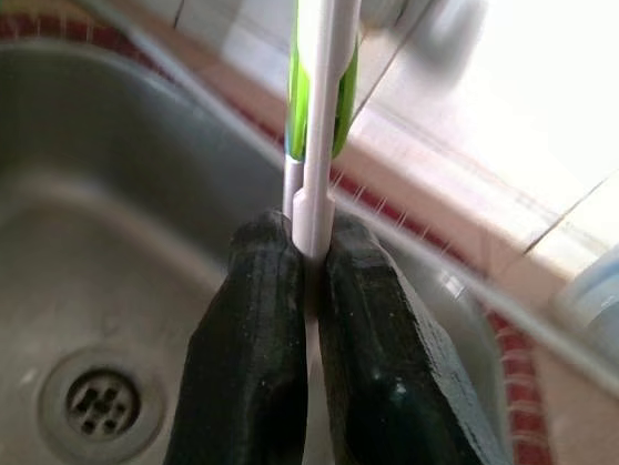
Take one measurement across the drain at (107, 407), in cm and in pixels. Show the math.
Real size ≈ 8.0 cm
Edges: (39, 407), (163, 407)
Apparent size = 163 - 39 = 124 px
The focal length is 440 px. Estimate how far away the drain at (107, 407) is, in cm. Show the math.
Distance = focal length × real size / apparent size = 440 × 8.0 / 124 = 28.4 cm
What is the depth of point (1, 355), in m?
0.291
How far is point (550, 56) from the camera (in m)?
0.318
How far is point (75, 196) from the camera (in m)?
0.387
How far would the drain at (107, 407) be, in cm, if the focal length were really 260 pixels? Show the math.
Distance = focal length × real size / apparent size = 260 × 8.0 / 124 = 16.8 cm
